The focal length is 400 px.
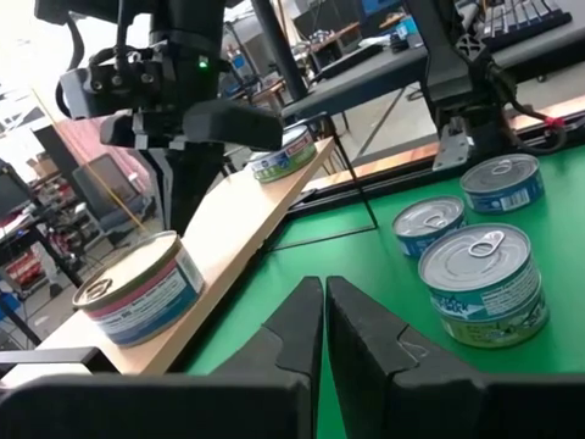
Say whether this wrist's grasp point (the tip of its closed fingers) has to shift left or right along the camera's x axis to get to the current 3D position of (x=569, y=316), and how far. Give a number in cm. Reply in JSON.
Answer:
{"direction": "right", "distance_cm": 20.3}

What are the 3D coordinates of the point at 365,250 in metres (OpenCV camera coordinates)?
(0.097, 0.042, 0.531)

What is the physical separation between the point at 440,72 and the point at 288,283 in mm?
344

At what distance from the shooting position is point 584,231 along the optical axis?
14.61 inches

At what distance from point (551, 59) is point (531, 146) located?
12.94 inches

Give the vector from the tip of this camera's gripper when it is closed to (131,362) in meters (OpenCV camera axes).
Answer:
(-0.112, 0.072, 0.140)

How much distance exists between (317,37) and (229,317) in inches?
196.32

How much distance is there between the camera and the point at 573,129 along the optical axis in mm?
495

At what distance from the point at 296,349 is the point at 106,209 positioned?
4248 mm

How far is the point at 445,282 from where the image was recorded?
12.11 inches

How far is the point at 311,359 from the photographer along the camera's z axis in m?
0.062

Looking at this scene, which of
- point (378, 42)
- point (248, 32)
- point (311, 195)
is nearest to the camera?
point (311, 195)

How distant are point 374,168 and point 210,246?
462mm

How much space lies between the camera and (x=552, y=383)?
3.5cm

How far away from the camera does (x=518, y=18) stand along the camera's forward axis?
0.872 meters

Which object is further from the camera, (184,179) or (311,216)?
(311,216)

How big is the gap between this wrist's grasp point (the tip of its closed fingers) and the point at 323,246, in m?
0.491

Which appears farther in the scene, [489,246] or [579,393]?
[489,246]

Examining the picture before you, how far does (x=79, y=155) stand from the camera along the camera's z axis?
157.48 inches

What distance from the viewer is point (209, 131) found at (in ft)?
0.788

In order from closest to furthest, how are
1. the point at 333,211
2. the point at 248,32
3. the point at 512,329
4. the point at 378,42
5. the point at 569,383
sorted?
1. the point at 569,383
2. the point at 512,329
3. the point at 333,211
4. the point at 378,42
5. the point at 248,32

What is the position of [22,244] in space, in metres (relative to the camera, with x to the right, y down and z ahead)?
(-2.053, 0.190, 2.945)

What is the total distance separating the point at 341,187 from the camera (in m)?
0.723

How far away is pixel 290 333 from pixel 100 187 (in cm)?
429.8

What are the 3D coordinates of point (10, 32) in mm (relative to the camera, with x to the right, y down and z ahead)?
(-2944, -1950, 4050)

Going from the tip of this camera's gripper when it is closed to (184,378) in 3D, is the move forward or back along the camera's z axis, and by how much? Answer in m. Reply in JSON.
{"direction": "back", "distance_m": 0.075}
